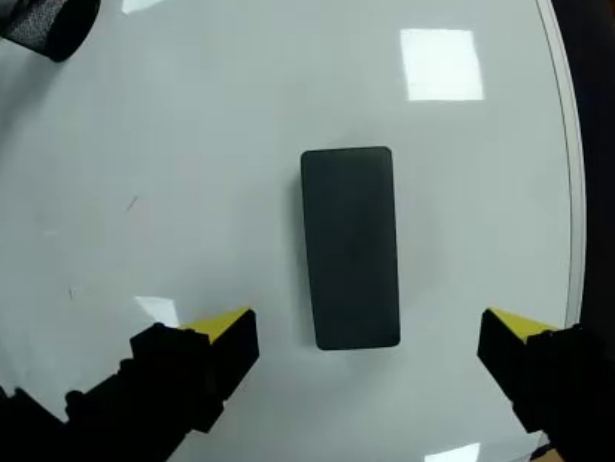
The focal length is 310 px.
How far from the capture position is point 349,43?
0.583 feet

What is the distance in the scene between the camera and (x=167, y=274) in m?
0.216

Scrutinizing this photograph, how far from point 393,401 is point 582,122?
26.8cm

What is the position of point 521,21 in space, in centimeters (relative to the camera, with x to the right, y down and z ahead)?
(15.7, -15.9, 15.6)

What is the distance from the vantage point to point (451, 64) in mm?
171

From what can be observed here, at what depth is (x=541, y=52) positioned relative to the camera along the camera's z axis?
158 millimetres

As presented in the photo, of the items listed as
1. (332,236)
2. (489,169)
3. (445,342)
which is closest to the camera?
(332,236)

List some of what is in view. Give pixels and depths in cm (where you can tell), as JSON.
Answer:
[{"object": "eraser", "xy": [352, 234], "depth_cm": 15.6}, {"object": "cup", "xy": [54, 18]}]

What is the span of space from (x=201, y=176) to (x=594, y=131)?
306 mm

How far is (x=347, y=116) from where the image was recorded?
18.5 centimetres

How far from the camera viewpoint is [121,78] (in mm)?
200

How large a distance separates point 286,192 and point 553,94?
0.684 feet

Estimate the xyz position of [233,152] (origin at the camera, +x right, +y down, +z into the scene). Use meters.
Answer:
(-0.050, -0.050, 0.197)

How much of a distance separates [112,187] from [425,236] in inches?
9.24

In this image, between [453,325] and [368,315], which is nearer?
[368,315]

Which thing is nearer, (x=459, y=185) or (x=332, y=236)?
(x=332, y=236)

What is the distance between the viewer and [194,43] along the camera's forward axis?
189mm

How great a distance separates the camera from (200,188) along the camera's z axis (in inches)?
8.00
